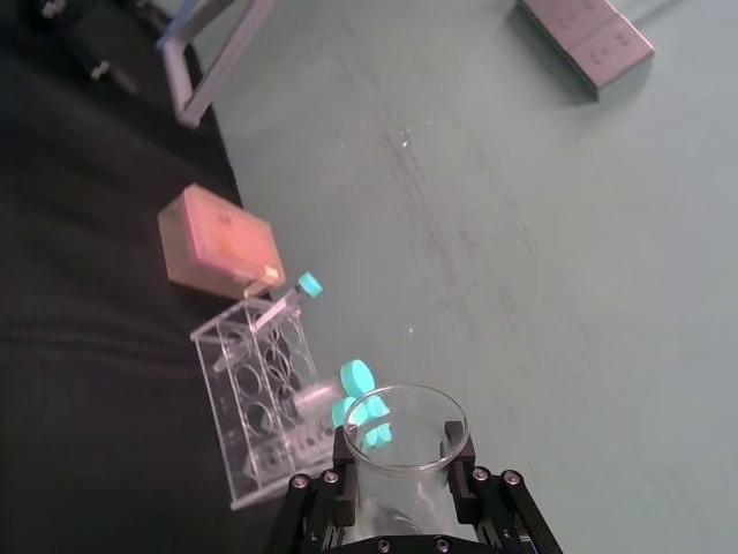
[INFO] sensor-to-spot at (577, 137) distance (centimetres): 70.2
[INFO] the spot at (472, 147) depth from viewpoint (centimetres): 78.2
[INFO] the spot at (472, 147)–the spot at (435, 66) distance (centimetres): 19.5
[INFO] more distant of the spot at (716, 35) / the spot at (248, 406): spot at (716, 35)
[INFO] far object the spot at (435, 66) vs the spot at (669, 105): spot at (435, 66)
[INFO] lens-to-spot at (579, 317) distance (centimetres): 64.9
